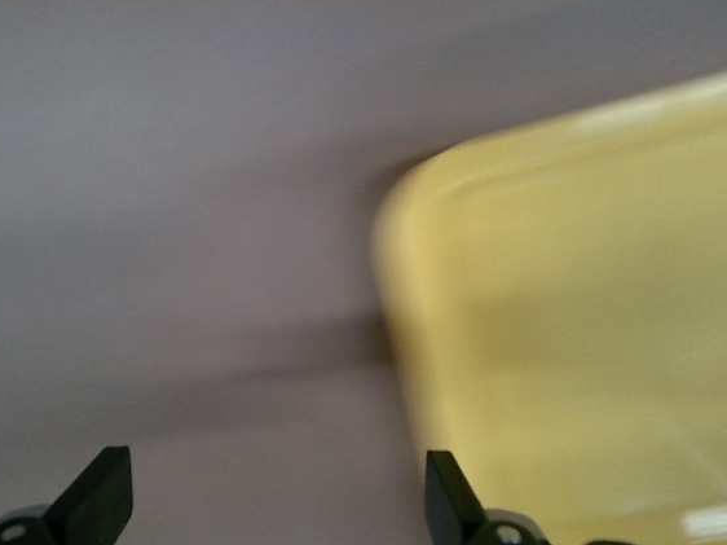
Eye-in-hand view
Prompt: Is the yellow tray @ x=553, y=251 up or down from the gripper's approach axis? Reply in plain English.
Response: In the gripper's frame, pointing straight at the yellow tray @ x=553, y=251 requires the gripper to move up.

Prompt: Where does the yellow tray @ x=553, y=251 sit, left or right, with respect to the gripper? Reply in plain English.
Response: To line up with the yellow tray @ x=553, y=251, the gripper must shift right.

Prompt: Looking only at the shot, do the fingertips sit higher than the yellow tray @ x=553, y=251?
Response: No.

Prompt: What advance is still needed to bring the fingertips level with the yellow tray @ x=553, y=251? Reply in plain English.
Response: Only counting the approach direction, the yellow tray @ x=553, y=251 is forward of the fingertip plane by 0.072 meters.

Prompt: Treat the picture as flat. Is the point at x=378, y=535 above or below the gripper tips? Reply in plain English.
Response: In the picture, the point at x=378, y=535 is below the gripper tips.

